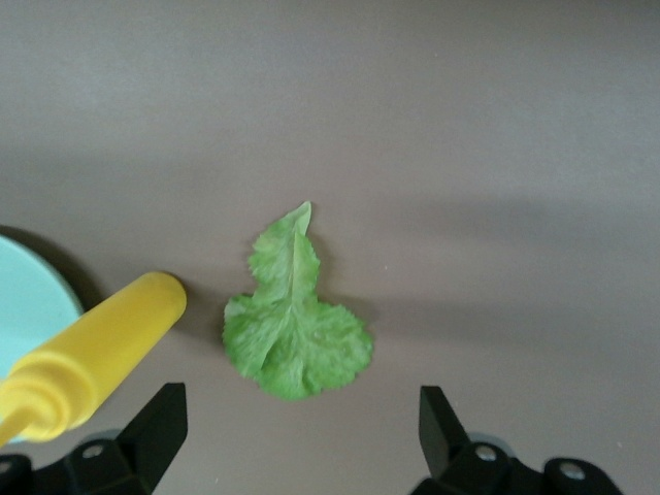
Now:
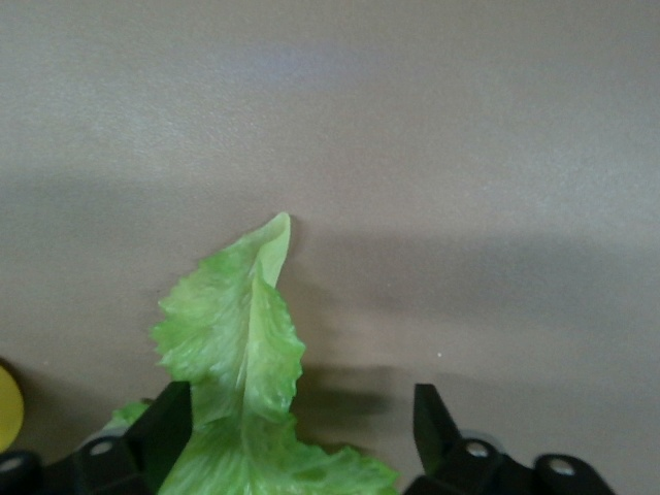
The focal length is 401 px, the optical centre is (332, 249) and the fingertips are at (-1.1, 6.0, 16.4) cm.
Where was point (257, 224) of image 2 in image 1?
[294, 206]
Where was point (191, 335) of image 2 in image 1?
[266, 261]
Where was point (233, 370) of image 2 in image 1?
[286, 276]
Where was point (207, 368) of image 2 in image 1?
[274, 276]
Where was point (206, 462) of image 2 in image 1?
[275, 320]
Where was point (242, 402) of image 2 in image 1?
[291, 290]
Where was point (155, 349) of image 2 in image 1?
[249, 268]
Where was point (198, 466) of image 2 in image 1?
[271, 322]
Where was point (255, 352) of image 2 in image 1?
[297, 266]
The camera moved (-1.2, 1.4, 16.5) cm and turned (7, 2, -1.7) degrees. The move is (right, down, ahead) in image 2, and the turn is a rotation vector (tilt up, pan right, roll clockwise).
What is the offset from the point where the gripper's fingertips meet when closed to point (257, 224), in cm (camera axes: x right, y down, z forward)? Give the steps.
Match in image 1: (294, 206)
Lens distortion: small
With the camera's turn undone = (294, 206) rotated by (-7, -2, 1.7) degrees = (281, 254)
Shift in y = 254 - 224 = 30 px
Pixels from centre = 254 - 249 = 5 px
Depth = (focal length * move down - pixels from centre * move ahead) / shift = (401 * 1.4 - 5 * 16.5) / 30 = (561.4 - 82.5) / 30 = 478.9 / 30 = 16.0 cm
Right of the camera = (x - centre x) * depth / focal length = (257 - 332) * 16.0 / 401 = -3.0 cm
Down from the camera = (y - centre y) * depth / focal length = (224 - 249) * 16.0 / 401 = -1.0 cm
Offset = (right, down, depth) - fingertips = (-3.0, -1.0, 16.0) - (-1.1, 6.0, 16.4) = (-1.9, -7.0, -0.4) cm
Is that point where the fingertips would close? no
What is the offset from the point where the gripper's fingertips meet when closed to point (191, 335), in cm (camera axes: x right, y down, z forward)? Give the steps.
Match in image 1: (266, 261)
Lens distortion: small
With the camera's turn undone = (266, 261) rotated by (-7, -2, 1.7) degrees = (250, 308)
Shift in x = 250 - 191 = 59 px
Pixels from centre = 250 - 332 = -82 px
Depth = (focal length * move right - pixels from centre * move ahead) / shift = (401 * (-1.2) - (-82) * 16.5) / 59 = (-481.2 - (-1353)) / 59 = 871.8 / 59 = 14.8 cm
Right of the camera = (x - centre x) * depth / focal length = (191 - 332) * 14.8 / 401 = -5.2 cm
Down from the camera = (y - centre y) * depth / focal length = (335 - 249) * 14.8 / 401 = 3.2 cm
Offset = (right, down, depth) - fingertips = (-5.2, 3.2, 14.8) - (-1.1, 6.0, 16.4) = (-4.1, -2.8, -1.6) cm
Is that point where the fingertips would close? no
